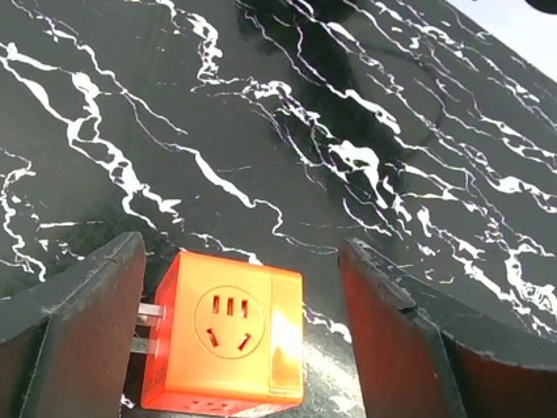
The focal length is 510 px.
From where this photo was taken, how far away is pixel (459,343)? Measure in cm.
7.9

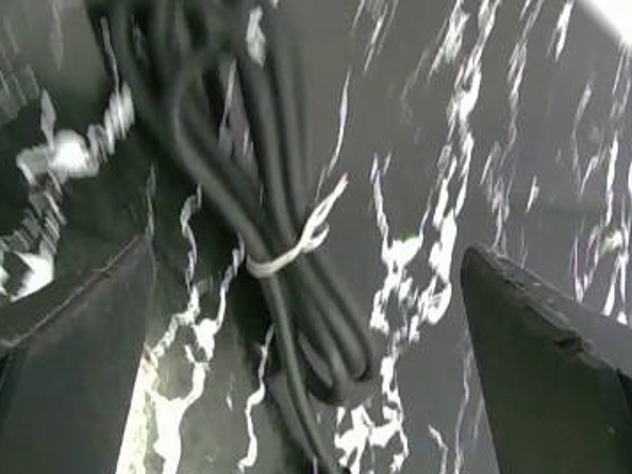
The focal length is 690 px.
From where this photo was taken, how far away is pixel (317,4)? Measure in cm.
27.0

